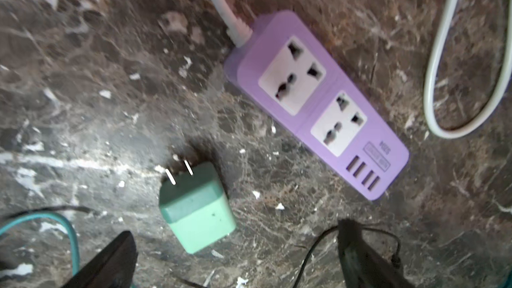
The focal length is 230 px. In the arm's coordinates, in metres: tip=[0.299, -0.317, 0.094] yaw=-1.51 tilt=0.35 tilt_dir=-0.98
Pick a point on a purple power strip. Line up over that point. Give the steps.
Purple power strip: pixel (373, 159)
Spot straight below the gripper: (205, 160)
Error right in the picture ≈ 0.123 m
Error up in the picture ≈ -0.004 m
Picture right, in the arm's axes = (cos(yaw), sin(yaw)) = (cos(-1.51), sin(-1.51)) = (0.061, -0.998)
Picture up, in the arm's axes = (-sin(yaw), cos(yaw)) = (0.998, 0.061)
Move = error right · picture right + error up · picture up = 0.123 · (0.061, -0.998) + (-0.004) · (0.998, 0.061) = (0.004, -0.123) m
Target = tip + move = (0.299, -0.317) + (0.004, -0.123) = (0.303, -0.440) m
Length of the move = √(0.004² + (-0.123)²) = 0.123 m
Lined up already (within 0.02 m)? 0.123 ≥ 0.02, so no
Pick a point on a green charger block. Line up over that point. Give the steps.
Green charger block: pixel (193, 202)
Spot straight below the gripper: (205, 160)
Error right in the picture ≈ -0.013 m
Error up in the picture ≈ -0.017 m
Picture right, in the arm's axes = (cos(yaw), sin(yaw)) = (cos(-1.51), sin(-1.51)) = (0.061, -0.998)
Picture up, in the arm's axes = (-sin(yaw), cos(yaw)) = (0.998, 0.061)
Move = error right · picture right + error up · picture up = -0.013 · (0.061, -0.998) + (-0.017) · (0.998, 0.061) = (-0.018, 0.012) m
Target = tip + move = (0.299, -0.317) + (-0.018, 0.012) = (0.281, -0.305) m
Length of the move = √((-0.018)² + 0.012²) = 0.022 m
Lined up already (within 0.02 m)? 0.022 ≥ 0.02, so no
